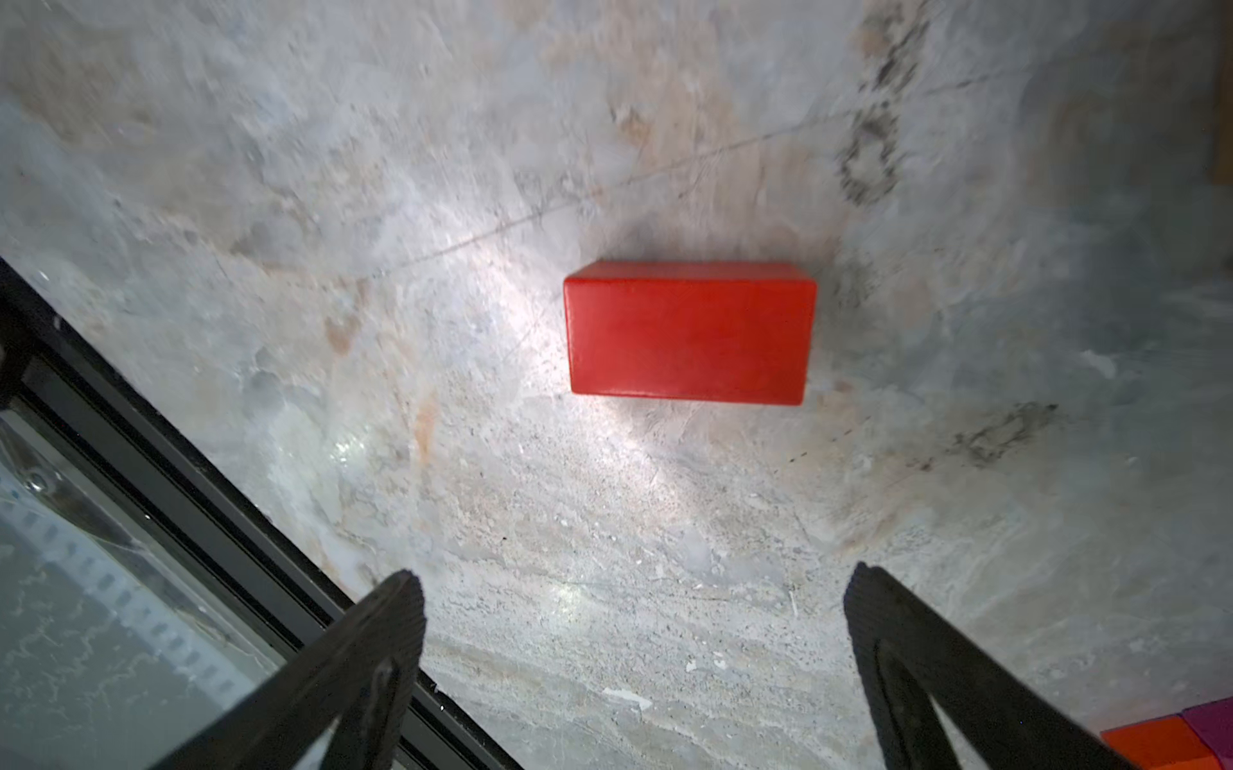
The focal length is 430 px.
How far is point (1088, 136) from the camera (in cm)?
10.7
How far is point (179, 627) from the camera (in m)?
0.224
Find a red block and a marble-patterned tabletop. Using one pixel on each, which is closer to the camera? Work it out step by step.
Red block: pixel (690, 332), depth ≈ 10.7 cm
Marble-patterned tabletop: pixel (334, 199), depth ≈ 13.8 cm
Depths: 10.7 < 13.8
Closer to the camera: red block
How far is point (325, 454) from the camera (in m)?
0.171
